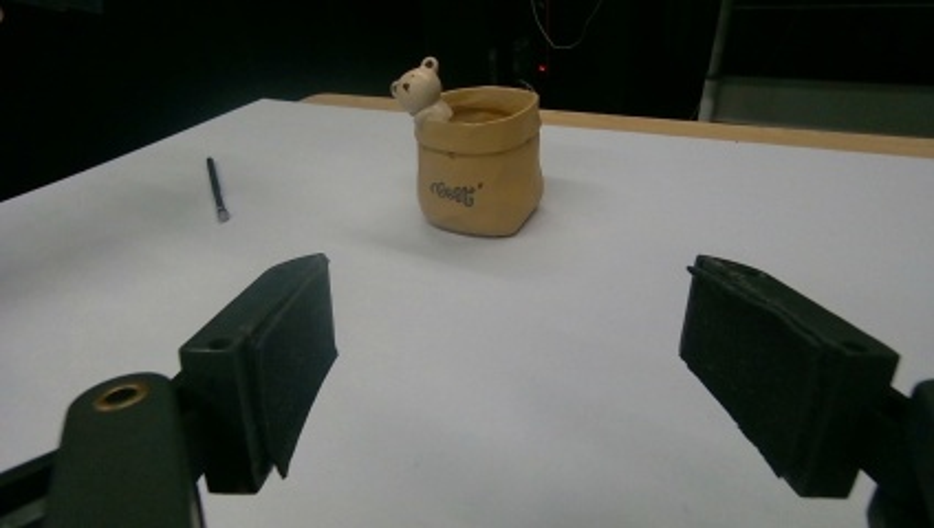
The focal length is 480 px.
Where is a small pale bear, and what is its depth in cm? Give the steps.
Location: (417, 89)
Endpoints: (412, 68), (426, 119)
Span in the image = sqrt((426 - 412)^2 + (119 - 68)^2) = 53 px
Physical span: about 3.0 cm
Distance from the camera = focal length * physical span / span in the image = 480 * 3.0 / 53 = 27.2 cm
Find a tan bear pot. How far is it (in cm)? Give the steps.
Location: (481, 183)
Endpoints: (420, 163), (539, 159)
Span in the image = sqrt((539 - 420)^2 + (163 - 159)^2) = 119 px
Physical span: about 7.4 cm
Distance from the camera = focal length * physical span / span in the image = 480 * 7.4 / 119 = 29.8 cm
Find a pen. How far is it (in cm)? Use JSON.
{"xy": [212, 170], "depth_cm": 45.5}
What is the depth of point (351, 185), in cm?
40.4
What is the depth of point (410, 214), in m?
0.350
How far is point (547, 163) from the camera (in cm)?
39.3
